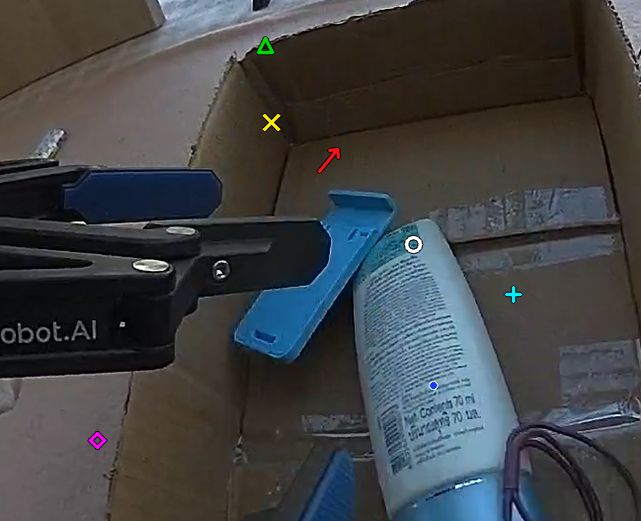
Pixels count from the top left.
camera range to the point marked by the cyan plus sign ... 219 millimetres
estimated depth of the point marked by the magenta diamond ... 272 millimetres
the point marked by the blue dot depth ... 176 millimetres
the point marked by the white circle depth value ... 221 millimetres
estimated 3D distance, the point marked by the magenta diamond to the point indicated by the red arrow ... 183 millimetres
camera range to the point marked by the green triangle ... 275 millimetres
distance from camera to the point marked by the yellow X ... 299 millimetres
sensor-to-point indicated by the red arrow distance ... 300 millimetres
